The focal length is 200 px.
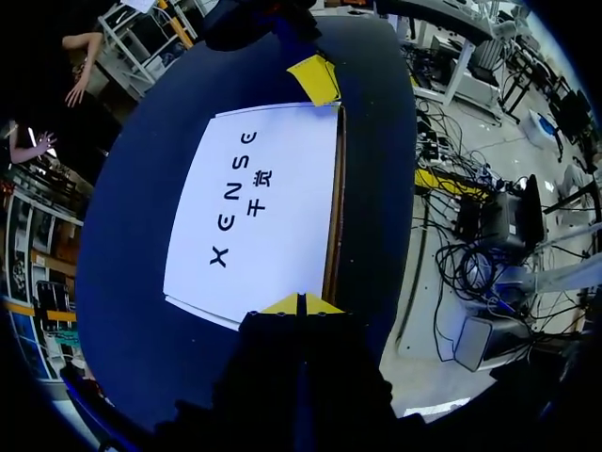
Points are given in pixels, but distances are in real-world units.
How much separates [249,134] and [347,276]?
148mm

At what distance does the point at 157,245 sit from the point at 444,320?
100.3 cm

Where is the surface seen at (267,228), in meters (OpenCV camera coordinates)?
(-0.024, 0.005, 0.133)

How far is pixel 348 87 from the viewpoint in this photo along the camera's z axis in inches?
8.28

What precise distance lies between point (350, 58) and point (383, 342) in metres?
0.37

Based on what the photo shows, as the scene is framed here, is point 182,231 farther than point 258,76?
No

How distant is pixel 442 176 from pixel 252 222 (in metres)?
1.12

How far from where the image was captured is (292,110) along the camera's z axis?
0.16 m

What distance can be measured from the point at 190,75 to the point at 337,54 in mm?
333

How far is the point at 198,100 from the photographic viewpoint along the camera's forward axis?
26.3 cm

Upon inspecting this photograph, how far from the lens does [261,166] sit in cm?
14.7

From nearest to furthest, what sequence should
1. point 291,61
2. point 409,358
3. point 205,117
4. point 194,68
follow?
point 291,61 → point 205,117 → point 194,68 → point 409,358

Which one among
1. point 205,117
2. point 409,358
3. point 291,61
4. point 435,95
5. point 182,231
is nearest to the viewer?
point 291,61

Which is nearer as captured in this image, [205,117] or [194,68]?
[205,117]

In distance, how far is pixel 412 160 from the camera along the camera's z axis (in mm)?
173

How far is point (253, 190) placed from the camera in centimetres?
14.3

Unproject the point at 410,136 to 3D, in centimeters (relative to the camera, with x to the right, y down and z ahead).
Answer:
(11.8, -9.3, 18.0)

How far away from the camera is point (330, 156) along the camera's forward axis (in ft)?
0.45

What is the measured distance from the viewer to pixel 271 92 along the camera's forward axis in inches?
8.98

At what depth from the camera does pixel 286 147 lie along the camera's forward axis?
0.15m

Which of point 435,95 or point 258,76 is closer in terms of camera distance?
point 258,76

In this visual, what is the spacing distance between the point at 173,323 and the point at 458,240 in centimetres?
101.8

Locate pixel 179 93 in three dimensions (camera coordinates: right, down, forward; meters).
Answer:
(-0.262, -0.270, 0.295)
